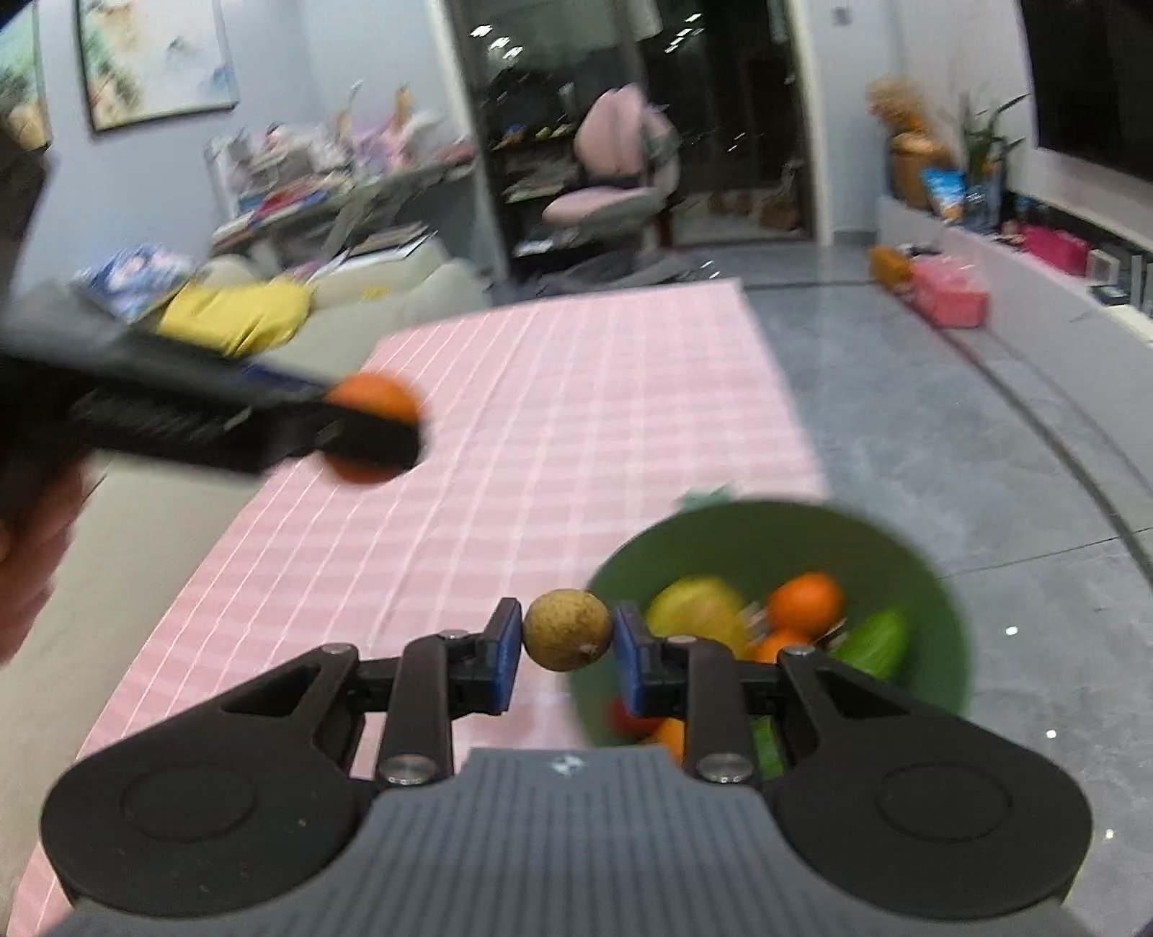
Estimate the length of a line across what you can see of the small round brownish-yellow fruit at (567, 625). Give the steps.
True size ≈ 2.1 cm
Edges: (567, 589), (567, 672)
Apparent size = 672 − 589 = 83 px
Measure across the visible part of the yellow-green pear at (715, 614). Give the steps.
True size ≈ 5.3 cm
Edges: (653, 598), (749, 623)
Apparent size = √((749 − 653)² + (623 − 598)²) = 99 px
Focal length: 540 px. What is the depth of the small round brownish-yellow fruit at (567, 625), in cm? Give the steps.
Distance from the camera = focal length × true size / apparent size = 540 × 2.1 / 83 = 13.7 cm
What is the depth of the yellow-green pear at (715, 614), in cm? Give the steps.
Distance from the camera = focal length × true size / apparent size = 540 × 5.3 / 99 = 28.9 cm
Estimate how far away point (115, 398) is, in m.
0.07
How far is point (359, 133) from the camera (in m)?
2.18
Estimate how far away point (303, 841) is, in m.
0.04
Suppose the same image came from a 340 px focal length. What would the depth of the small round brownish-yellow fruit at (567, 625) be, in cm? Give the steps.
Distance from the camera = focal length × true size / apparent size = 340 × 2.1 / 83 = 8.6 cm
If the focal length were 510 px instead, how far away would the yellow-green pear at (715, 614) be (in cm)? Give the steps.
Distance from the camera = focal length × true size / apparent size = 510 × 5.3 / 99 = 27.3 cm
